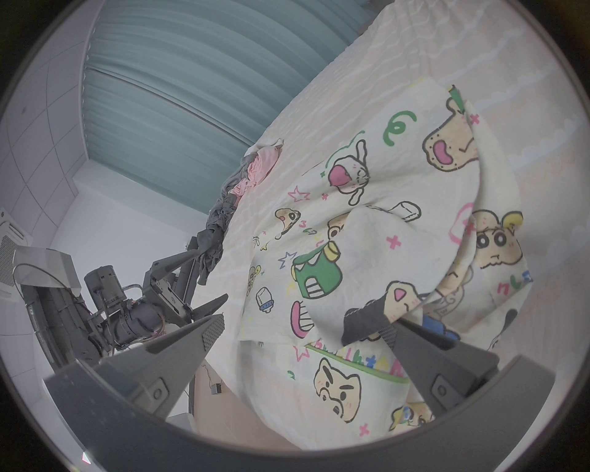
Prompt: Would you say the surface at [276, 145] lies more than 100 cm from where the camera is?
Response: No

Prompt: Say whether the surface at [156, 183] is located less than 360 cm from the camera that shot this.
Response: Yes

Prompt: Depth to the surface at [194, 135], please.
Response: ~132.7 cm

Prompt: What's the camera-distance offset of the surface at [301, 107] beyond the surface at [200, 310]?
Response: ~34.6 cm

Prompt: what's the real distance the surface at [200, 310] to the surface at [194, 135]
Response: ~184.0 cm

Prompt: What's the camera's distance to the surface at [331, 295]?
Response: ~8.9 cm

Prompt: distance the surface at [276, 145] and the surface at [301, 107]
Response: ~25.0 cm

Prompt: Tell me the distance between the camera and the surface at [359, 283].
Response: ~8.3 cm

